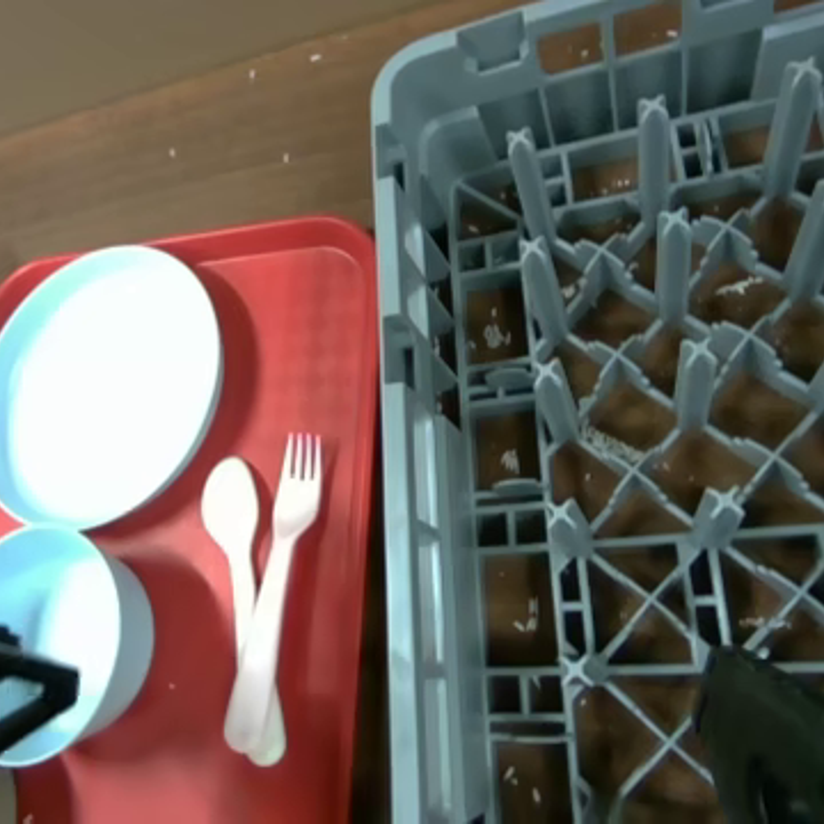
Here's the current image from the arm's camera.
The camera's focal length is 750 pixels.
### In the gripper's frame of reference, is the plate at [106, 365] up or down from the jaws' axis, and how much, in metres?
0.099 metres down.

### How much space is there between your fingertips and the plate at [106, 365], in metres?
0.412 metres.

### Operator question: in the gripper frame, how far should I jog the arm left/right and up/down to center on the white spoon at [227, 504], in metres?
0.065 metres to the left, 0.142 metres down.

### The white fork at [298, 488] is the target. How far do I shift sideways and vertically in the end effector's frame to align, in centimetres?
2.6 centimetres to the left, 12.7 centimetres down.

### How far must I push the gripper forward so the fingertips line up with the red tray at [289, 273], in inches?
14.3 inches.

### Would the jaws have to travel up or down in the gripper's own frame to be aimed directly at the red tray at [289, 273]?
Down.

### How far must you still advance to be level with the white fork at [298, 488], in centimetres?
26.4 centimetres.

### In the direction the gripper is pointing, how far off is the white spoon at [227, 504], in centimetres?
27.2 centimetres.

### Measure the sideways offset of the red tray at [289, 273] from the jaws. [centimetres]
3.6 centimetres to the left.

